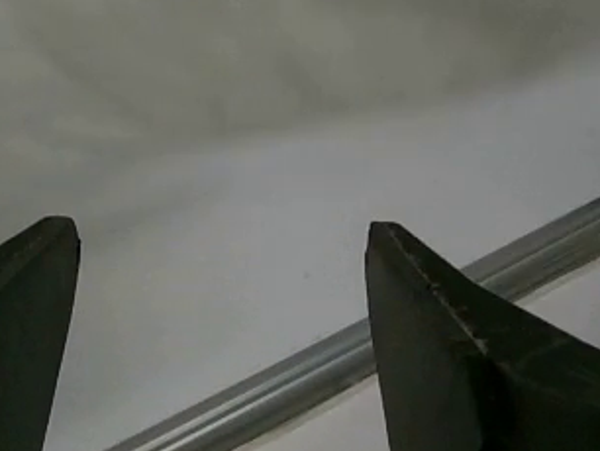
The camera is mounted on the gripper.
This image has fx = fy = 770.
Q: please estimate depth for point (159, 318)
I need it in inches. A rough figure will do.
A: Estimated at 12 in.
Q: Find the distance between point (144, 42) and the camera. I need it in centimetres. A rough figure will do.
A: Approximately 26 cm.
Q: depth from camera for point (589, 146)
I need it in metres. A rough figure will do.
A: Estimated at 0.40 m.
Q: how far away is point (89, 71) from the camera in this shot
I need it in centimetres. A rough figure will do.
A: The camera is 25 cm from point (89, 71).
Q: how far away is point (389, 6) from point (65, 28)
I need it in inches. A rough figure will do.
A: Roughly 5 in in a straight line.
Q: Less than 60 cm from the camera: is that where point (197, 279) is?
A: Yes.
